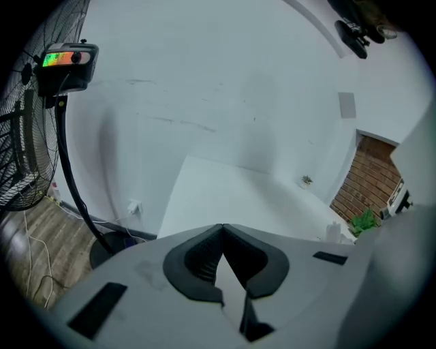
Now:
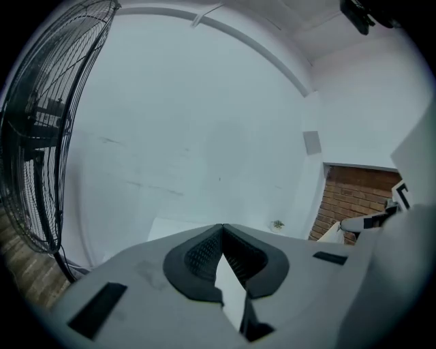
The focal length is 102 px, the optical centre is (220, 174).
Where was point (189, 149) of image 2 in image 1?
[223, 84]
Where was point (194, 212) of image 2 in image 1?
[226, 152]
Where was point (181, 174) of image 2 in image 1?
[215, 109]
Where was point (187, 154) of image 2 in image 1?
[221, 89]
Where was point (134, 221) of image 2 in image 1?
[163, 160]
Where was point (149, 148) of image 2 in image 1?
[181, 83]
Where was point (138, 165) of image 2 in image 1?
[170, 101]
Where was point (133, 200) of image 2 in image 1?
[164, 137]
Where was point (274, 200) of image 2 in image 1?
[305, 155]
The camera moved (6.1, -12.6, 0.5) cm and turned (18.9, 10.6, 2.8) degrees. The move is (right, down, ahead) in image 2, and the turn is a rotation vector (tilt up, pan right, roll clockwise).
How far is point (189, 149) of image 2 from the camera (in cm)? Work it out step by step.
In image 1: (223, 84)
Lens distortion: too large to triangulate
Estimated depth ≈ 42.9 cm
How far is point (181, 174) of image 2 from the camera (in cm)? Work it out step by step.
In image 1: (215, 109)
Lens distortion: too large to triangulate
Estimated depth ≈ 42.9 cm
